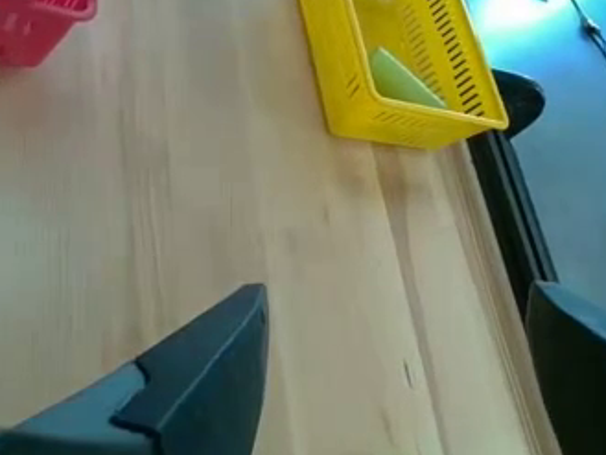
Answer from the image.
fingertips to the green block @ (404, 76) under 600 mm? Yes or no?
Yes
